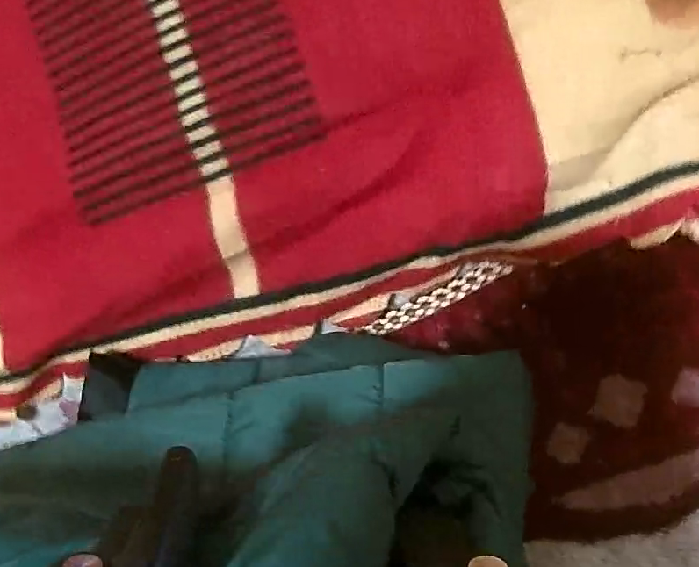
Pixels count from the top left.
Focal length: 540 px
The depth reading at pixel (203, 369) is 10 in.
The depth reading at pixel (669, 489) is 6 in.
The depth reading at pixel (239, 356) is 10 in.
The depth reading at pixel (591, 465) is 7 in.
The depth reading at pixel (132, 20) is 8 in.
